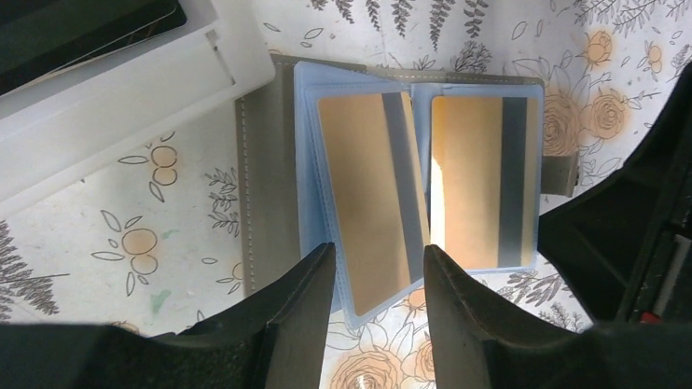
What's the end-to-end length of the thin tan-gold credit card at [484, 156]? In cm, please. around 8.5 cm
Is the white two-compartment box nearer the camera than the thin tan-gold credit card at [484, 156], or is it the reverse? the white two-compartment box
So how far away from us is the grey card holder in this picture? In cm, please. around 17.5 cm
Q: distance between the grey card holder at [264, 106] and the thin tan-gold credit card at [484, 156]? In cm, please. around 10.5 cm
